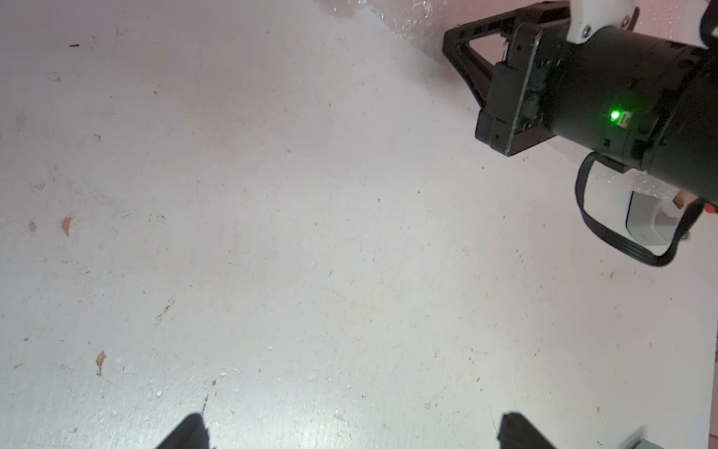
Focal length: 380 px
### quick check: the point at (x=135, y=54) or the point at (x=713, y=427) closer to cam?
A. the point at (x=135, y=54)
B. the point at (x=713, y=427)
A

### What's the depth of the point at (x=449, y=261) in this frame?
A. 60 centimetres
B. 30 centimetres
B

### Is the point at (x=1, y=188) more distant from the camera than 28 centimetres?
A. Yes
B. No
B

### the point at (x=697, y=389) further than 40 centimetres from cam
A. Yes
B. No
A

